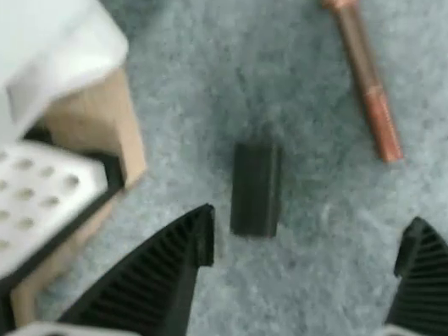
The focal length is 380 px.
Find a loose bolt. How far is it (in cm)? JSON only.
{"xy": [361, 68], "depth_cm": 14.4}
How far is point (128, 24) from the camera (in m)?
0.145
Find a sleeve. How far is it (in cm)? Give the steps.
Pixel: (257, 189)
Edge pixels: (232, 186), (280, 188)
Size in the image = sqrt((280 - 232)^2 + (188 - 186)^2) = 48 px
True size: about 1.8 cm
Depth = focal length * true size / size in the image = 380 * 1.8 / 48 = 14.2 cm
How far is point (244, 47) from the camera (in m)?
0.148
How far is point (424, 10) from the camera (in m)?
0.153
